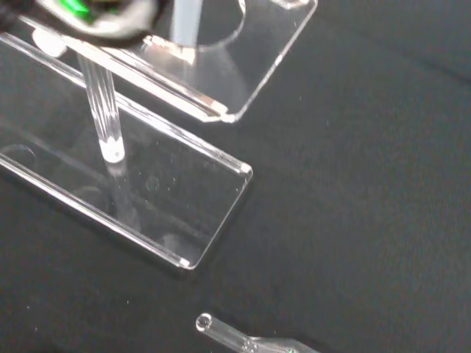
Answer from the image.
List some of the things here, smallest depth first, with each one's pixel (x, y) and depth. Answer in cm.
- clear glass tube: [100, 88], 26.4 cm
- clear acrylic rack: [65, 130], 35.3 cm

